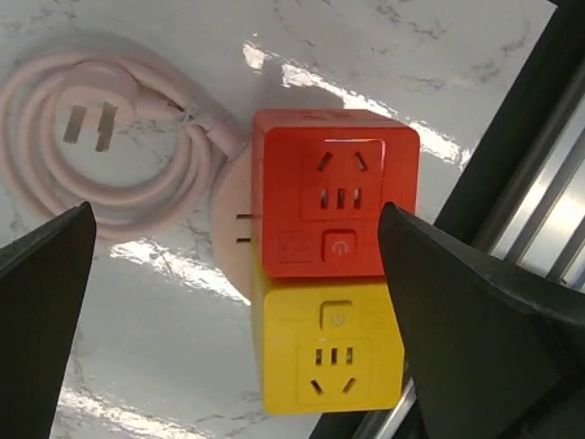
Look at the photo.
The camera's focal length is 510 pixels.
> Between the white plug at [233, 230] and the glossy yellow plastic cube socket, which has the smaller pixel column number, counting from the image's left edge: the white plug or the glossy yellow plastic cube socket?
the white plug
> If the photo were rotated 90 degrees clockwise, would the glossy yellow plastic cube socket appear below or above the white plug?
below
